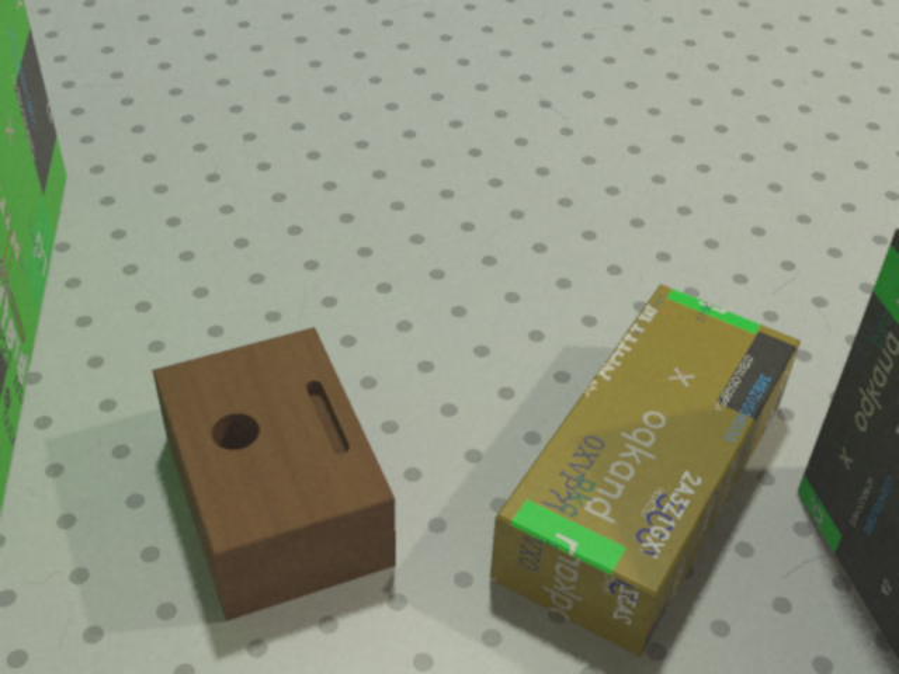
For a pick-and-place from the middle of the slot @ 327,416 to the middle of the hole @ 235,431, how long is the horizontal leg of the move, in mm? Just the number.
25

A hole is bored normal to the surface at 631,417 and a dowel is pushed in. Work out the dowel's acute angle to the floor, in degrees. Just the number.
90

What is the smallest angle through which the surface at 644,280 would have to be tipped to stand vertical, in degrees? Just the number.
90

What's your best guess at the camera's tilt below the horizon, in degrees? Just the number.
46

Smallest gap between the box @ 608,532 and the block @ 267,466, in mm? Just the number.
26

